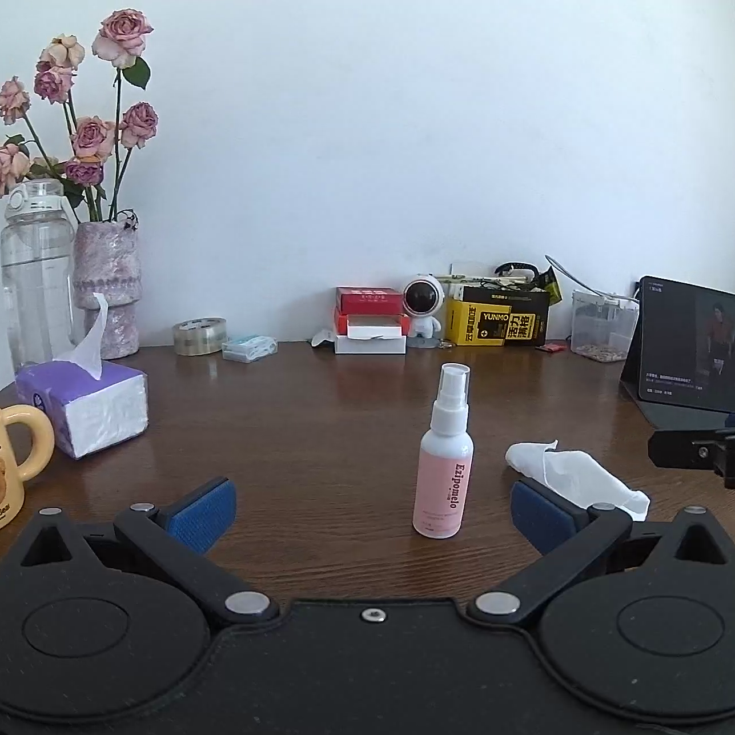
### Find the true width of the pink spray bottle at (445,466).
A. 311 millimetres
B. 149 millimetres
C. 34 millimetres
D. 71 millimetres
C

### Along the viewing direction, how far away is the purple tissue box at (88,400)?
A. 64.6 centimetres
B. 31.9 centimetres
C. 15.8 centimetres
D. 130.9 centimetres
B

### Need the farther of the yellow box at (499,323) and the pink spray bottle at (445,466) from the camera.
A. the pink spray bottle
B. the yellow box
B

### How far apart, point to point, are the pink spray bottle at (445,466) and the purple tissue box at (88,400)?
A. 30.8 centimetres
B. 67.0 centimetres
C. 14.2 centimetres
A

